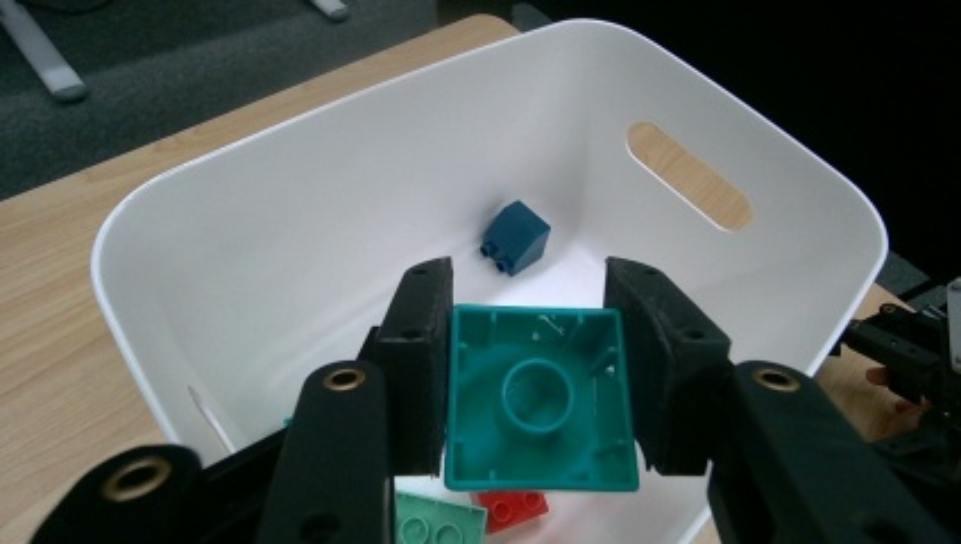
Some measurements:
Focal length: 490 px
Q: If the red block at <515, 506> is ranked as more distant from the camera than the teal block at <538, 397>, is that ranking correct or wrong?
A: correct
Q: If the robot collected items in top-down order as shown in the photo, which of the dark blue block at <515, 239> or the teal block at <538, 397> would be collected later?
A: the teal block
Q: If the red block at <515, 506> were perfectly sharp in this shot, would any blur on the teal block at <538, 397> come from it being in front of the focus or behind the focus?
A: in front of the focus
